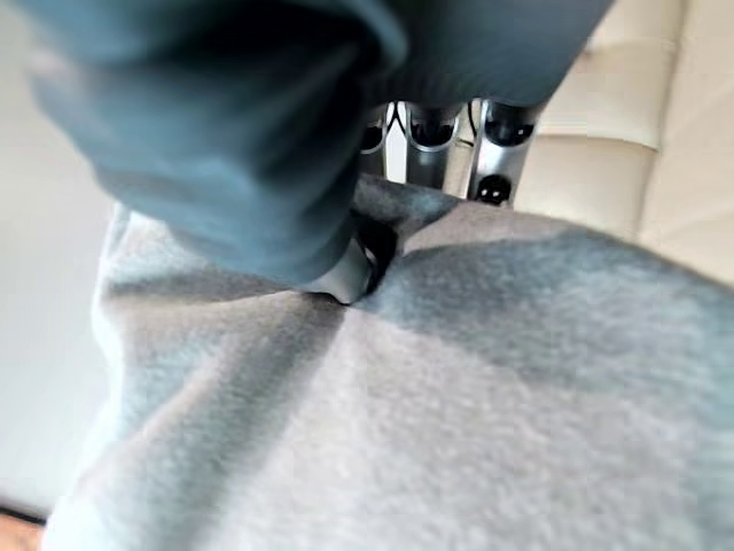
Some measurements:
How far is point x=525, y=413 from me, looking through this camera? Estimated at 8.6 centimeters.
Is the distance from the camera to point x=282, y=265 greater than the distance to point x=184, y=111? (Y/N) Y
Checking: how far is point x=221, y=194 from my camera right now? Around 5.9 centimeters.
